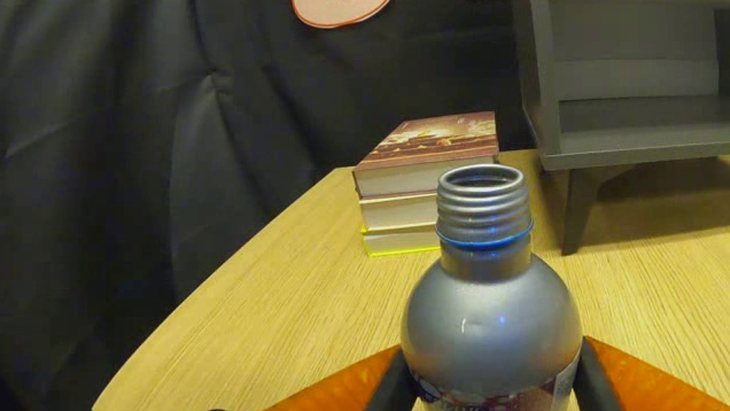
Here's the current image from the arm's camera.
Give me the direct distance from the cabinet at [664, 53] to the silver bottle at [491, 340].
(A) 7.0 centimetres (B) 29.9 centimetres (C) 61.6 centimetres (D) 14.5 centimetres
C
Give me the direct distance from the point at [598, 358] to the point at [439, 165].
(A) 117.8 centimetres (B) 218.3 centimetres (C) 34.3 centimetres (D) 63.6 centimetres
C
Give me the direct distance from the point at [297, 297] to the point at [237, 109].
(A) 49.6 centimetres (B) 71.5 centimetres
B
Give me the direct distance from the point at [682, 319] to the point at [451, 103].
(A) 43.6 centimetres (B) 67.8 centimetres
B
